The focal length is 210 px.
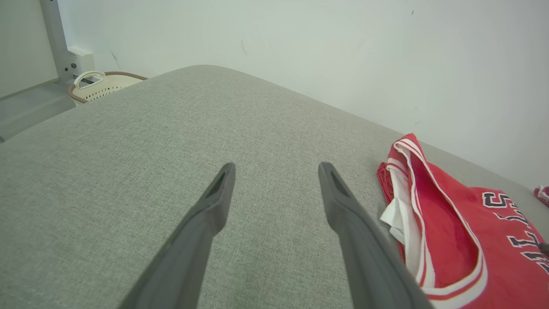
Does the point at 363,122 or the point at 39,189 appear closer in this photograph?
the point at 39,189

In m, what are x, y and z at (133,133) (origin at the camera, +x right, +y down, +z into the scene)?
(-0.154, -0.023, 0.225)

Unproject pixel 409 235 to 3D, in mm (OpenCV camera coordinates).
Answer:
(125, 76, 194)

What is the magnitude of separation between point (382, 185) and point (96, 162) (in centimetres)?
30.4

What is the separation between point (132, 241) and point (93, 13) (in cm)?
86.6

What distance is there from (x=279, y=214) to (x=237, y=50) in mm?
562

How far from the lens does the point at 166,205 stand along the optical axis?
17.6 centimetres

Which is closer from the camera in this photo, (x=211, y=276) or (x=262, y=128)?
(x=211, y=276)

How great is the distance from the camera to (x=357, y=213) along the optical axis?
0.240 ft

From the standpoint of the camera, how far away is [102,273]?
13.5 cm

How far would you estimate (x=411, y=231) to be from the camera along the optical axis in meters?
0.197

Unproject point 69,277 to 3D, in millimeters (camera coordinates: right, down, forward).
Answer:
(-134, 80, 128)

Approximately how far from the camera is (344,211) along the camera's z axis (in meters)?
0.075

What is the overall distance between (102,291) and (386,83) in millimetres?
675

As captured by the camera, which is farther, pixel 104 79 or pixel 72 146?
pixel 104 79

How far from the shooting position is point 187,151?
221 millimetres

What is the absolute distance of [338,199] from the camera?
0.261 feet

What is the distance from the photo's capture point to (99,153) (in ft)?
0.643

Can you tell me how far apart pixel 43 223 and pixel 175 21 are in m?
0.652

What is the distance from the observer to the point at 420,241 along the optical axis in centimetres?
19.1

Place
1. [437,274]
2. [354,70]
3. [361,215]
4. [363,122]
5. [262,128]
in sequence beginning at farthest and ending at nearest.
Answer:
1. [354,70]
2. [363,122]
3. [262,128]
4. [437,274]
5. [361,215]

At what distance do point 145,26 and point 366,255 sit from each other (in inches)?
32.58

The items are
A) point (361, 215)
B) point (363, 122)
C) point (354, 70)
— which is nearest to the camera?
point (361, 215)
